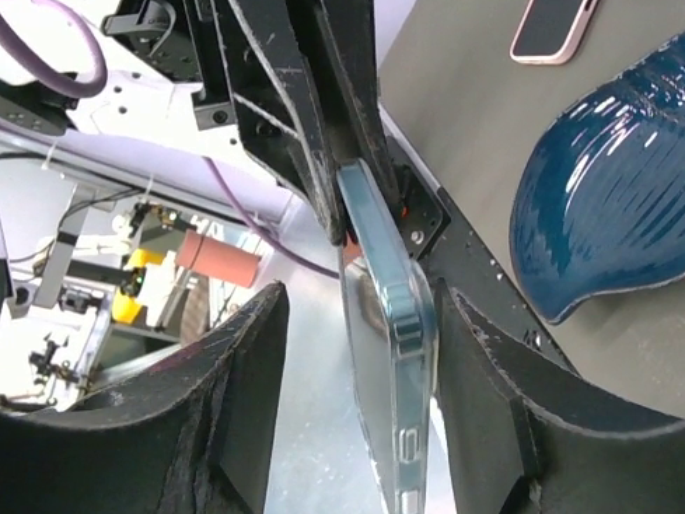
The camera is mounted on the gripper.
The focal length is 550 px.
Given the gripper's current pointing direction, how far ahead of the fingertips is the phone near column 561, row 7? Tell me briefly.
35.1 cm from the fingertips.
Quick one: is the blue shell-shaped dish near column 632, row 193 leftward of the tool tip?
no
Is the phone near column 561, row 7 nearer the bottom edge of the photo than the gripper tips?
No.
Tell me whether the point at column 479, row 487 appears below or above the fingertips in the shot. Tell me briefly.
The point at column 479, row 487 appears below the fingertips in the shot.
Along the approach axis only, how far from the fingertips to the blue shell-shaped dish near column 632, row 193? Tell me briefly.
Something like 14.5 cm.
